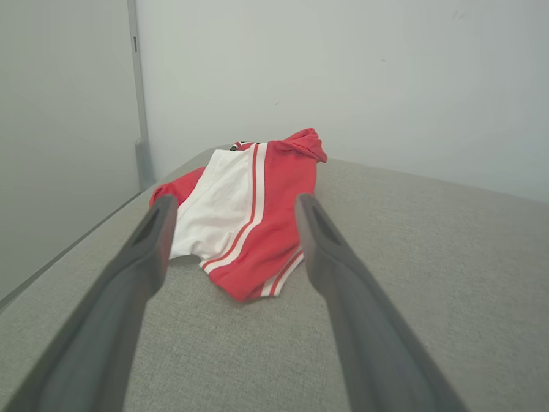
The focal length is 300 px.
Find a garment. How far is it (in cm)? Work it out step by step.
Position in the image: (249, 210)
Edges: (229, 150), (278, 295)
Size in the image = sqrt((278 - 229)**2 + (295 - 150)**2) = 153 px
Actual size ~ 15.8 cm
Depth = focal length * actual size / size in the image = 300 * 15.8 / 153 = 31.0 cm
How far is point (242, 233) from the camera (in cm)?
29.6
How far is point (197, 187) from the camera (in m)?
0.326
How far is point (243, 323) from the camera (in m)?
0.243
